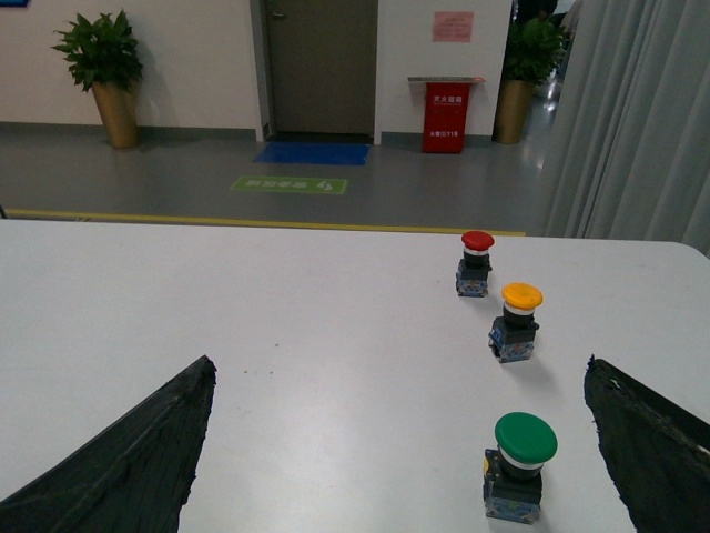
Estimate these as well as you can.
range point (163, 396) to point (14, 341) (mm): 502
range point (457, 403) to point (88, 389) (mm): 340
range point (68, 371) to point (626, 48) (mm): 1317
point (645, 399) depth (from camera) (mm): 83
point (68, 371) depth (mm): 426
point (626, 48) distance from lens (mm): 1075
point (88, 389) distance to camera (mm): 406
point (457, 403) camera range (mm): 396
